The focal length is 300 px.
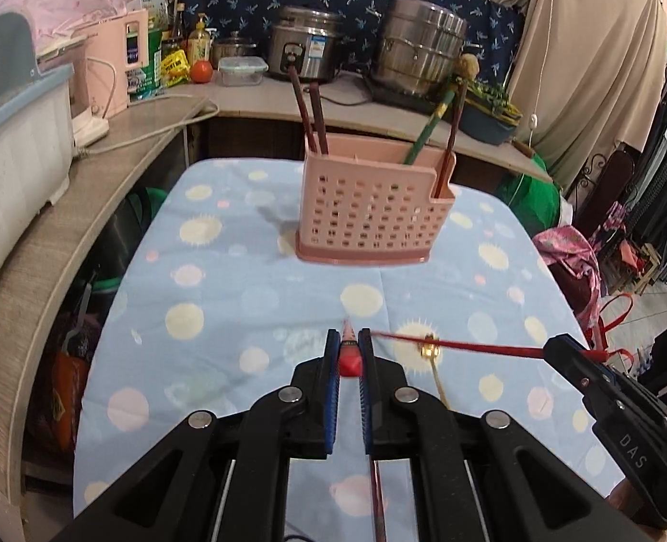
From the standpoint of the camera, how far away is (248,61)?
0.723 meters

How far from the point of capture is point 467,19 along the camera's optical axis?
31.07 inches

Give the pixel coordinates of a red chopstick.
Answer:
(492, 348)

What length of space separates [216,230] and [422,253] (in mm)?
288

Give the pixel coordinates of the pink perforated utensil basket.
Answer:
[372,213]

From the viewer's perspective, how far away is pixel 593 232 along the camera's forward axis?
3.381 ft

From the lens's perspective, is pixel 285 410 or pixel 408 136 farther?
pixel 408 136

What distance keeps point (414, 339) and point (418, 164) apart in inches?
8.50

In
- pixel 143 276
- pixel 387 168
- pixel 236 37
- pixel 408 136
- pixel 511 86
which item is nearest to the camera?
pixel 387 168

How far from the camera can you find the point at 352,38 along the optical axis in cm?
91.9

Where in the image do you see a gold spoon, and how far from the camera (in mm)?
(431, 356), 307 mm

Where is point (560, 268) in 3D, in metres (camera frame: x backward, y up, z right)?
(-0.922, 0.002, 0.900)

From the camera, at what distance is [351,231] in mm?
342

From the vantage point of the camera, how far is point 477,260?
0.427m

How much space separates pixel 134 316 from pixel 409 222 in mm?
342

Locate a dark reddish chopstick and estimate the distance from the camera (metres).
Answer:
(378, 508), 0.193 metres

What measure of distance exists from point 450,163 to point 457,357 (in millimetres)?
241

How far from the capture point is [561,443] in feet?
0.768

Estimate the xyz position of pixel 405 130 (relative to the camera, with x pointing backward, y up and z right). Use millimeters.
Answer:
(-676, 357, 181)

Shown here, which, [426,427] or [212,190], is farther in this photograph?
[212,190]

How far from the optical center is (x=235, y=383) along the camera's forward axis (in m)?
0.257

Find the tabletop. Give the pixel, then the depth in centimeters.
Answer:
[252,218], 41.0 centimeters

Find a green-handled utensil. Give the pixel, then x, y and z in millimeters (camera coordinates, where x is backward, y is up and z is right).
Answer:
[427,134], at (-312, 162, 111)
